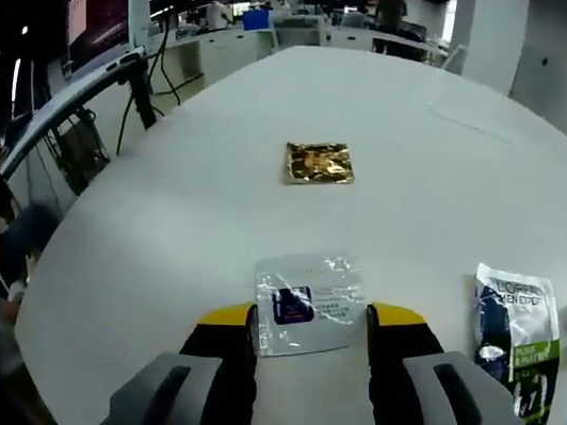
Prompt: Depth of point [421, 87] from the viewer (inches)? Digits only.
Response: 14.9

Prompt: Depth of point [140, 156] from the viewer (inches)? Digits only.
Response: 10.1

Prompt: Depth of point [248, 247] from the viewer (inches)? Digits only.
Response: 6.1

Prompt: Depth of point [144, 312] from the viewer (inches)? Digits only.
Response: 4.9

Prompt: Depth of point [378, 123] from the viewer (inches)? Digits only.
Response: 10.3

